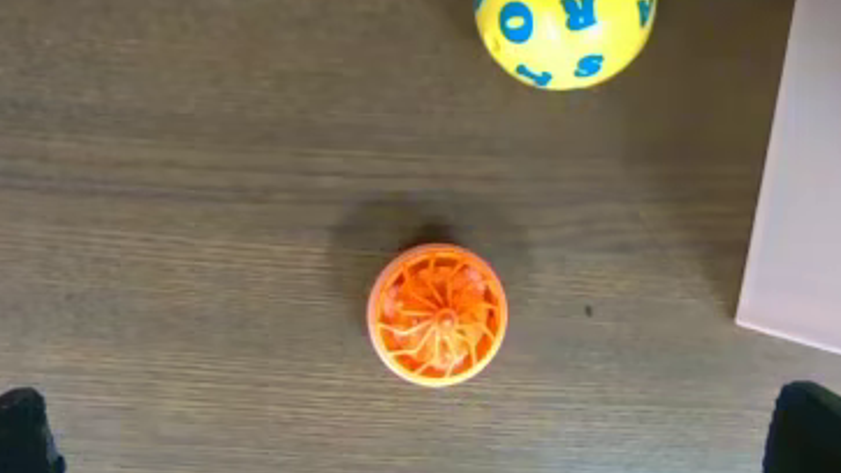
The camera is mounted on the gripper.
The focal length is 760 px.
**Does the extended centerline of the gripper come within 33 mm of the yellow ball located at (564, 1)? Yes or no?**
No.

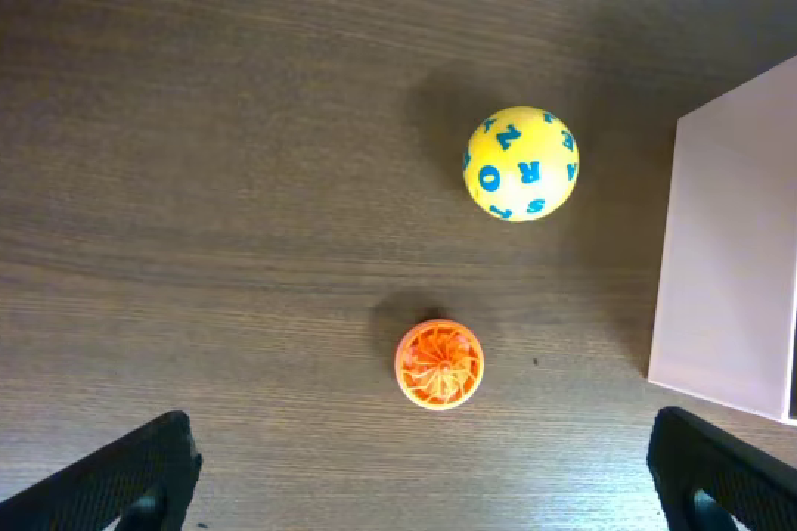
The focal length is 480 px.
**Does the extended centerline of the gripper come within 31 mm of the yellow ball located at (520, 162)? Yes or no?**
No.

